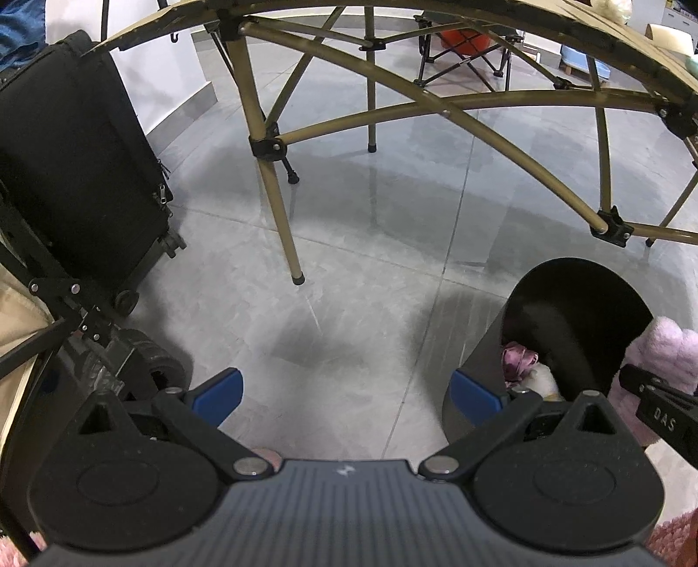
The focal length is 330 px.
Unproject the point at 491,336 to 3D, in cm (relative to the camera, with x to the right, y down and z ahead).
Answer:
(12.9, 4.1, 27.1)

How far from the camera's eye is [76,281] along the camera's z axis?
27.1cm

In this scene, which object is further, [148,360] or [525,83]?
[525,83]

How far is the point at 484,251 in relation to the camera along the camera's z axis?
1.995 feet

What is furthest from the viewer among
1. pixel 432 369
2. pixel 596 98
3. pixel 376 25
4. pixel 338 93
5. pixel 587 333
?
pixel 376 25

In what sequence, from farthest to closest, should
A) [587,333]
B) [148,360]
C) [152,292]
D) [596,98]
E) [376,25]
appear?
[376,25] → [152,292] → [148,360] → [587,333] → [596,98]

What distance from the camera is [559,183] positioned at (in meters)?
0.236

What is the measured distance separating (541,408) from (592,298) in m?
0.313

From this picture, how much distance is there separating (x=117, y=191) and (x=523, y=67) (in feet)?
5.576

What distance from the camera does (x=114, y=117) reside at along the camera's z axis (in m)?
0.380

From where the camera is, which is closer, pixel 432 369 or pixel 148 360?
pixel 148 360

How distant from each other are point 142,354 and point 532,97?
53.5 cm

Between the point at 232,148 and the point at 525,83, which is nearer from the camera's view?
the point at 232,148

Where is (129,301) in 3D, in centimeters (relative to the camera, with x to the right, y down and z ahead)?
(-46.5, 2.0, 58.0)

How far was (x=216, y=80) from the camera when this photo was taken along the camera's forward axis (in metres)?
1.174

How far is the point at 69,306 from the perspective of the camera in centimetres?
27.6

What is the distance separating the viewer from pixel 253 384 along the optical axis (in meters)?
0.507

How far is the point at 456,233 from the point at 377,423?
1.324ft

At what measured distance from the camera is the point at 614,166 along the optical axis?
2.476 ft

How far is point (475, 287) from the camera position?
0.571m

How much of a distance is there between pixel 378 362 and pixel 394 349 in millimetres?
33

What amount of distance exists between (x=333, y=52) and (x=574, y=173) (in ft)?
2.791

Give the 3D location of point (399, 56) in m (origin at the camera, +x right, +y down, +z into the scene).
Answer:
(0.222, -1.026, 1.140)
